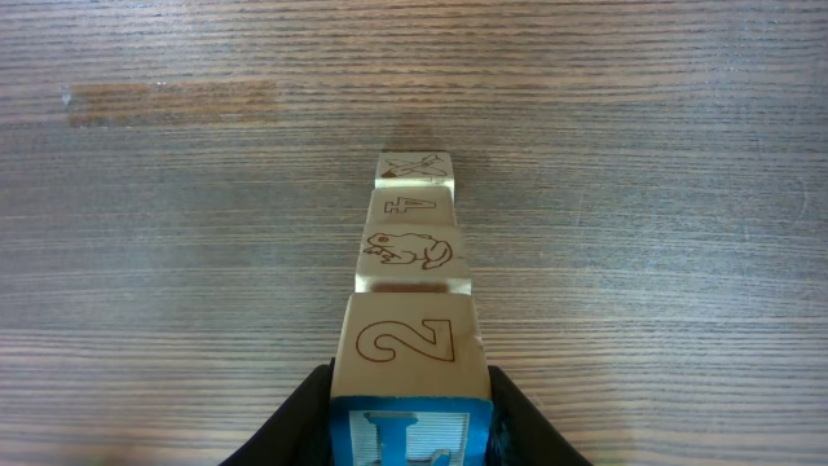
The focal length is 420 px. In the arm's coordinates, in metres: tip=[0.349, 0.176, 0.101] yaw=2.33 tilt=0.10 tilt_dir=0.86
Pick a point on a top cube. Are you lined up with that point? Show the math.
Top cube: pixel (413, 439)
Where the gripper would land: (409, 386)
Gap right in the image: about 0.001 m
Gap up in the image: about 0.005 m, ignoring height (the point only appears below the landing spot because of the viewpoint)
Image right, in the arm's axes = (cos(yaw), sin(yaw)) = (cos(2.33), sin(2.33)) = (-0.688, 0.725)
Image up, in the arm's axes = (-sin(yaw), cos(yaw)) = (-0.725, -0.688)
Move = gap right * image right + gap up * image up = 0.001 * (-0.688, 0.725) + 0.005 * (-0.725, -0.688) = (-0.004, -0.003) m
Target = tip + move = (0.349, 0.176) + (-0.004, -0.003) = (0.345, 0.173) m
Length of the move = sqrt((-0.004)^2 + (-0.003)^2) = 0.005 m
Lined up (within 0.02 m)? 0.005 < 0.02, so yes
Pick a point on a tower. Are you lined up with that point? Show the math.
Tower: pixel (413, 253)
Where the gripper would land: (409, 386)
Gap right in the image: about 0.001 m
Gap up in the image: about 0.017 m
Image right, in the arm's axes = (cos(yaw), sin(yaw)) = (cos(2.33), sin(2.33)) = (-0.688, 0.725)
Image up, in the arm's axes = (-sin(yaw), cos(yaw)) = (-0.725, -0.688)
Move = gap right * image right + gap up * image up = 0.001 * (-0.688, 0.725) + 0.017 * (-0.725, -0.688) = (-0.013, -0.011) m
Target = tip + move = (0.349, 0.176) + (-0.013, -0.011) = (0.336, 0.165) m
Length of the move = sqrt((-0.013)^2 + (-0.011)^2) = 0.017 m
Lined up (within 0.02 m)? 0.017 < 0.02, so yes
